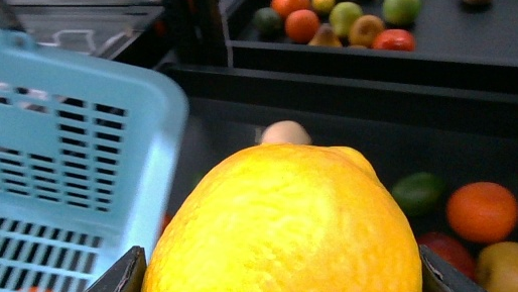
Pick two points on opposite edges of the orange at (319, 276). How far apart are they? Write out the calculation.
Actual span ≈ 5.7 cm
Edges: (145, 276), (420, 276)
Span in the image = 420 - 145 = 275 px
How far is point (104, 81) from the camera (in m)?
0.298
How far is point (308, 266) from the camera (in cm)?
7.1
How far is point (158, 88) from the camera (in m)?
0.299
